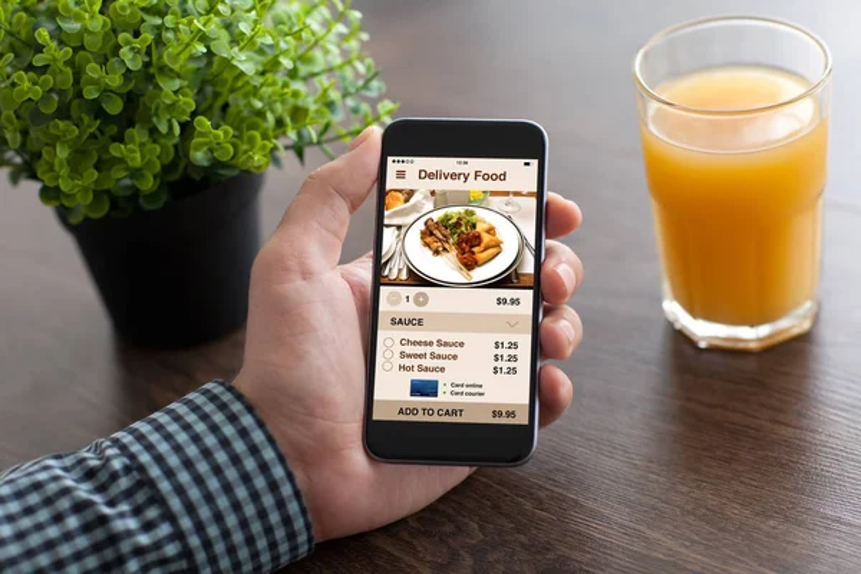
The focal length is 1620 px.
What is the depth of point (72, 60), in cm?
65.8
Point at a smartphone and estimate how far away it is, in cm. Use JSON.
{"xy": [457, 292], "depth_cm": 65.5}
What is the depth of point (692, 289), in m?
0.706
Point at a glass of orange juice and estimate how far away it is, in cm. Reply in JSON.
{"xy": [735, 175], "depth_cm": 66.3}
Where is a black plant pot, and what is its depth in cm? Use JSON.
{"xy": [177, 264], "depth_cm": 71.2}
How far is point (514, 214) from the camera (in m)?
0.665
